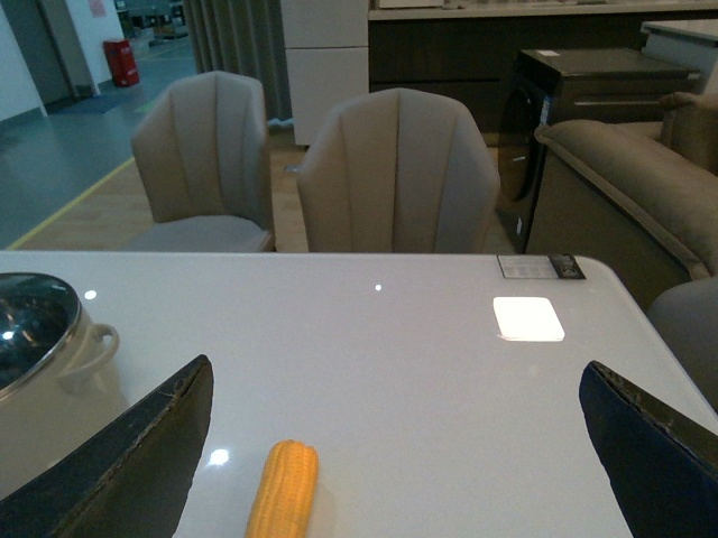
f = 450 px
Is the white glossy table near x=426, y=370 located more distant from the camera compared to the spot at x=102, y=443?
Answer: Yes.
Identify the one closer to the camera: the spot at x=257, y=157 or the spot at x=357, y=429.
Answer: The spot at x=357, y=429.
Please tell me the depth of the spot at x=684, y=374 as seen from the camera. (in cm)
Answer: 57.2cm.
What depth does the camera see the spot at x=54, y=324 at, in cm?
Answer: 48.7cm.
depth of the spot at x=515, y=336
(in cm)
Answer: 64.0cm.
